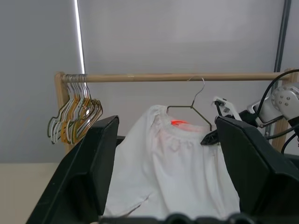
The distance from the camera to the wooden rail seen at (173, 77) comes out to 62.8 cm.
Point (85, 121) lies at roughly 63.3 cm from the camera.
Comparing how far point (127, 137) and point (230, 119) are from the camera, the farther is point (127, 137).
